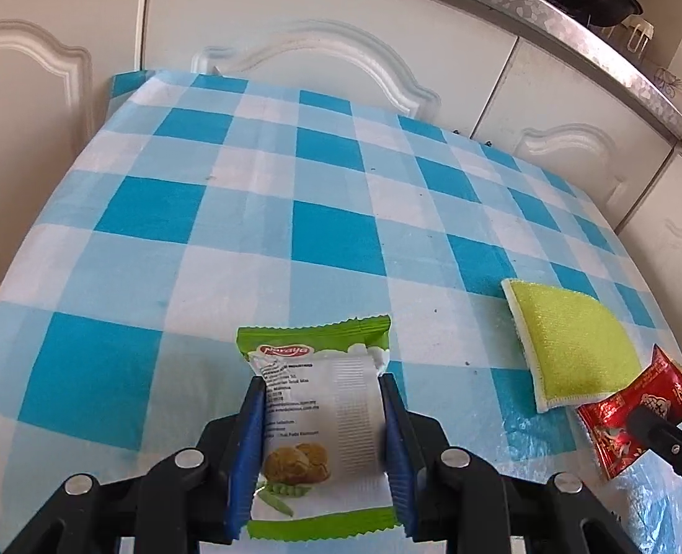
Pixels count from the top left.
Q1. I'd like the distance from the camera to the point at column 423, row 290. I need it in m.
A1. Roughly 0.223 m.

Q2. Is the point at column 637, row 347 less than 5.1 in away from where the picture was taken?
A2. Nope.

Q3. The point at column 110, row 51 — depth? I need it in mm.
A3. Roughly 305 mm.

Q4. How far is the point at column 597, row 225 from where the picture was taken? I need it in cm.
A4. Roughly 41.9 cm.

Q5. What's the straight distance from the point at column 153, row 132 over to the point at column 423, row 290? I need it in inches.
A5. Roughly 9.1 in.

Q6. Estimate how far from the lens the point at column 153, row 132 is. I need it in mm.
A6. Roughly 254 mm.

